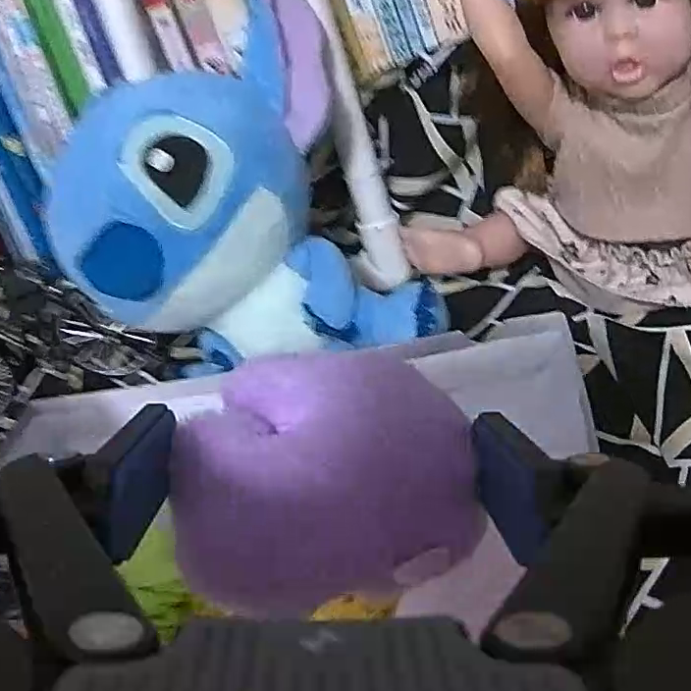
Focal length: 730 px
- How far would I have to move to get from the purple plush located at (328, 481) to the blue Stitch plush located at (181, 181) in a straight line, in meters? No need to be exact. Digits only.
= 0.21
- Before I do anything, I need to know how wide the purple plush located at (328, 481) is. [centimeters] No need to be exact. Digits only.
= 6
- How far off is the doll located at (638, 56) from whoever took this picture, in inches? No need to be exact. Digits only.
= 11
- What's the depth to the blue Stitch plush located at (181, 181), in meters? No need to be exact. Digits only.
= 0.32
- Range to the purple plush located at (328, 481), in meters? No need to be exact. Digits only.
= 0.13
